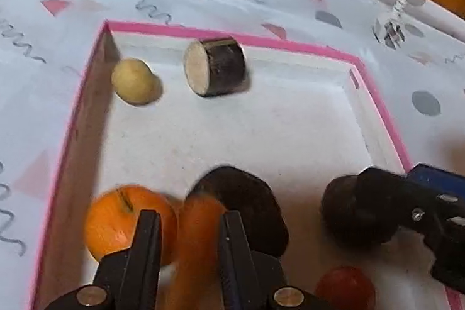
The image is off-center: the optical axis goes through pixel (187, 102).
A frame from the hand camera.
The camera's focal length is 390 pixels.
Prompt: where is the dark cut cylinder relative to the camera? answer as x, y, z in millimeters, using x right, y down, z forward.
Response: [16, -33, 225]

